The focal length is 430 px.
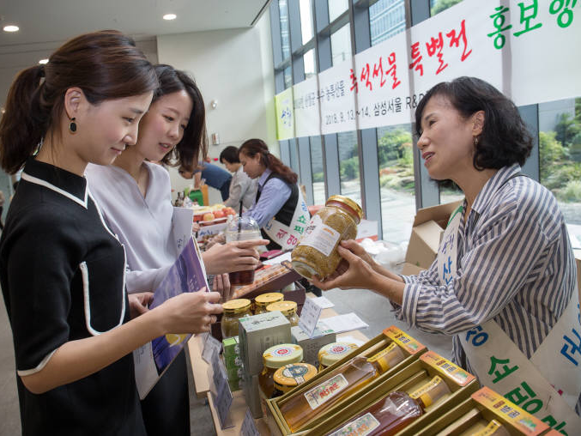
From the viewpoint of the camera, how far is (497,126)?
1.16 m

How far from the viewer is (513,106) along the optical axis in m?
1.22

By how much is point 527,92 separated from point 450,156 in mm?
1849

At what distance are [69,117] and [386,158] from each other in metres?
4.72

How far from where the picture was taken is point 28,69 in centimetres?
96

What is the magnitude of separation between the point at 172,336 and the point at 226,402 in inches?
8.6

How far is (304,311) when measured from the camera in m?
1.27

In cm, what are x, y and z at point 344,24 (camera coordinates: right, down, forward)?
(69, -249, 553)

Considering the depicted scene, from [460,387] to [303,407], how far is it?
0.29m

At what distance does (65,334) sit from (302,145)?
7297 millimetres

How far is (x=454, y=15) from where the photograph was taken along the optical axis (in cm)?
316

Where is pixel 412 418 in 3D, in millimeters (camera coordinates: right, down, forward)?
(203, 334, 717)

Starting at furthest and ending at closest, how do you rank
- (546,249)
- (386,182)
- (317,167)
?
1. (317,167)
2. (386,182)
3. (546,249)

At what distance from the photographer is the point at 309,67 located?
6999 millimetres

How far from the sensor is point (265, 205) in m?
3.23

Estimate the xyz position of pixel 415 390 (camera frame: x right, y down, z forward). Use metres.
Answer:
(0.23, 0.32, 0.79)

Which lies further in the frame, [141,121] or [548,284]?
[141,121]

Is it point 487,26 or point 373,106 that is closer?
point 487,26

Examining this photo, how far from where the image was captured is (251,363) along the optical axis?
1083mm

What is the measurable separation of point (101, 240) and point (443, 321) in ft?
2.64

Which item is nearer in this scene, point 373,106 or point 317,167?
point 373,106

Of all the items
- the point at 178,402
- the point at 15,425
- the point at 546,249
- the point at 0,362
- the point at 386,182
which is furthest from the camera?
the point at 386,182

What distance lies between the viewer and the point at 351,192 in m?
6.25
